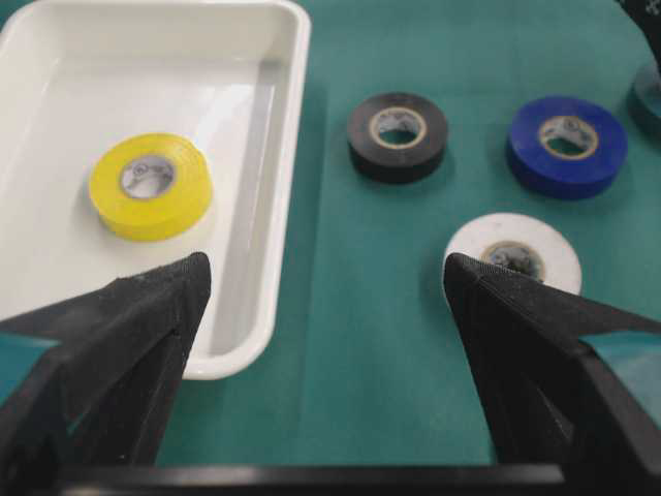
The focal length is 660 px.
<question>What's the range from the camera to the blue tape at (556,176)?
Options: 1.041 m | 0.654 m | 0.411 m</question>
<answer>0.411 m</answer>
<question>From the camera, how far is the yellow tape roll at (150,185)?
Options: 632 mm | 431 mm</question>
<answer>431 mm</answer>
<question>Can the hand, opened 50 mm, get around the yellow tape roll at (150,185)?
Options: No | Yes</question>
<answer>No</answer>
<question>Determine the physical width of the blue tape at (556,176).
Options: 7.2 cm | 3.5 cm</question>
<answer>7.2 cm</answer>
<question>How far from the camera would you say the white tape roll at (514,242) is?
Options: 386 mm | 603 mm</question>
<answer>386 mm</answer>
